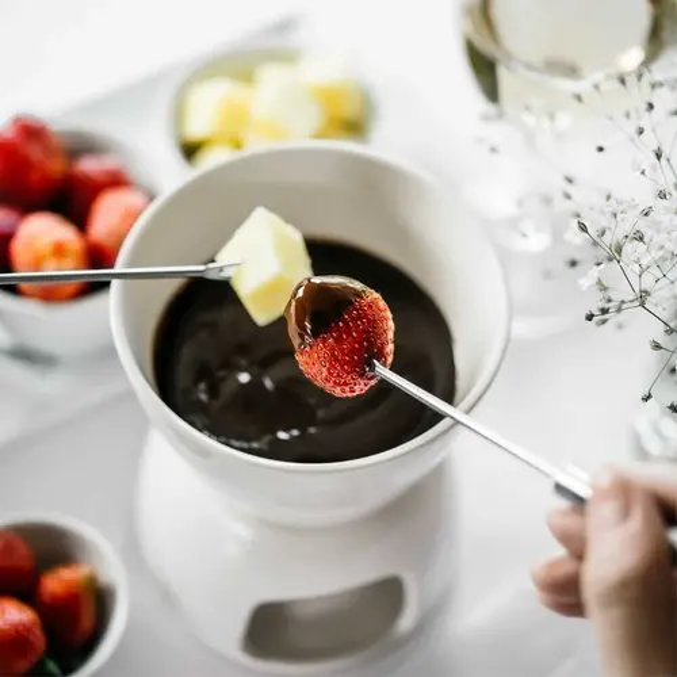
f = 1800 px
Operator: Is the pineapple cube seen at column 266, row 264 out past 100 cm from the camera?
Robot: Nope
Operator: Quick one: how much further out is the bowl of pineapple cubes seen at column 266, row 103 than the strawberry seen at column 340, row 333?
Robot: 18.1 cm
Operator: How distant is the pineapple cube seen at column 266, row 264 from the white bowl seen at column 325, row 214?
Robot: 5.5 cm
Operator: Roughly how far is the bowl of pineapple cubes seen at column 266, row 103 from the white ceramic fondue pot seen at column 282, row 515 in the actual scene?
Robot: 19.6 cm
